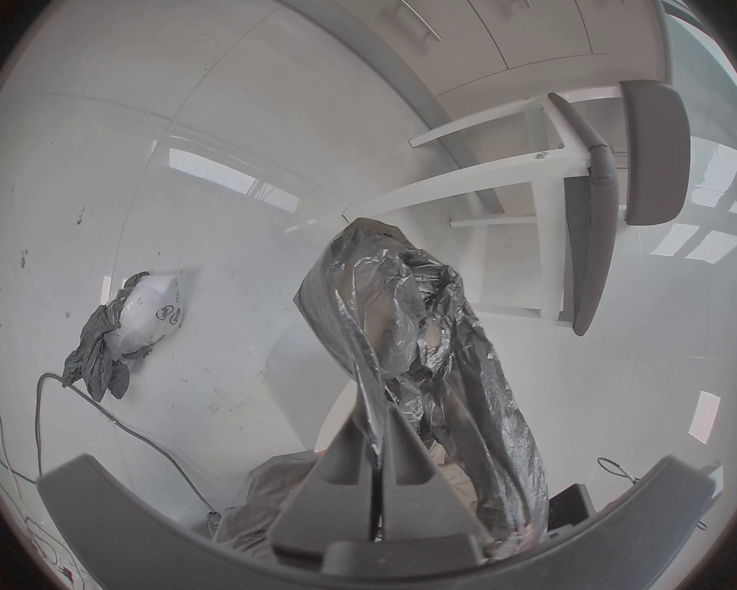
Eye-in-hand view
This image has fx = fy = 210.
The range from the camera to the surface at (455, 307) is 12 cm.
Of the surface at (418, 165) and the surface at (321, 208), the one in front from the camera's view is the surface at (321, 208).
In camera coordinates, the surface at (393, 198) has a depth of 33 cm.
From the lens, the surface at (237, 325) is about 31 cm away.
By my estimate, the surface at (193, 381) is 26 cm from the camera.
The distance between the camera and the surface at (474, 204) comes out to 91 cm.
The straight-line distance between the surface at (321, 208) and the surface at (193, 381) is 38 cm.
As the crow flies, the surface at (418, 165) to the surface at (474, 204) is 48 cm.
